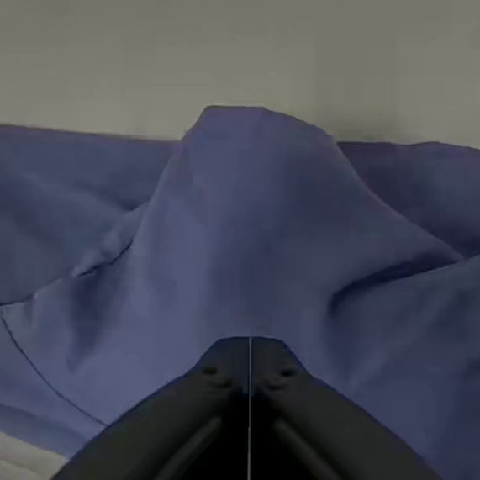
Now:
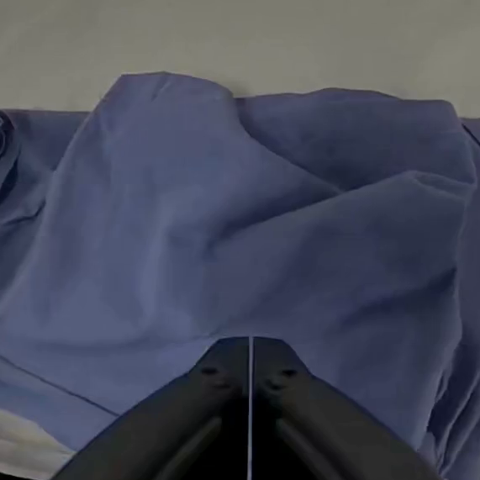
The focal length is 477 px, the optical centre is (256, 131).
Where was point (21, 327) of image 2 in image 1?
[105, 380]
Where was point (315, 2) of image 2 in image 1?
[397, 43]
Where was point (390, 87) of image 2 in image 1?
[472, 138]
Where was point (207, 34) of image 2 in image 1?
[287, 65]
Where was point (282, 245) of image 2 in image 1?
[407, 309]
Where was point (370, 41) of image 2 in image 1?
[452, 89]
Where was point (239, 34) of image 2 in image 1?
[320, 70]
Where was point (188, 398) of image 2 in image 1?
on the gripper
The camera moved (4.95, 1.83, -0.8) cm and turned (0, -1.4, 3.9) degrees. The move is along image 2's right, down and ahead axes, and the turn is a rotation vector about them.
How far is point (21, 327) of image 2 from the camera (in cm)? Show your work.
Match in image 1: (105, 380)
Lens distortion: too large to triangulate
Depth ≈ 17.1 cm
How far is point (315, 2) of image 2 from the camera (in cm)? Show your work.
Match in image 1: (397, 43)
Lens distortion: too large to triangulate
Depth ≈ 27.2 cm
